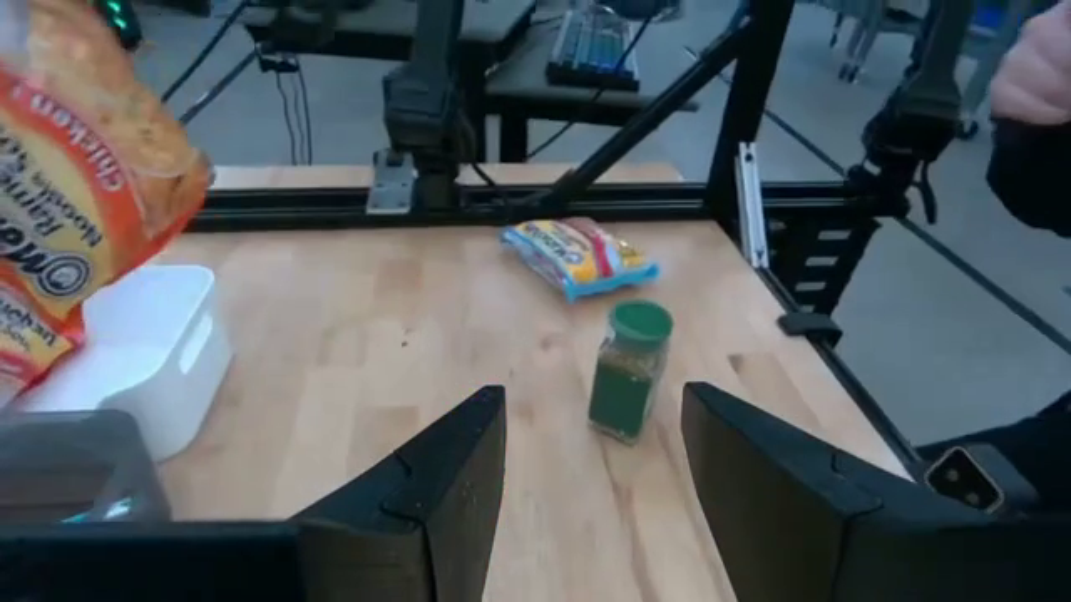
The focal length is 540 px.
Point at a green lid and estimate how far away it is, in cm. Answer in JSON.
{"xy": [641, 320], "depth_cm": 37.0}
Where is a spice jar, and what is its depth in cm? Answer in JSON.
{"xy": [630, 367], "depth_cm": 37.3}
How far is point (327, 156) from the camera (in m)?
2.60
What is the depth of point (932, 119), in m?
0.64
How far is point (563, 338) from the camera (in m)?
0.51
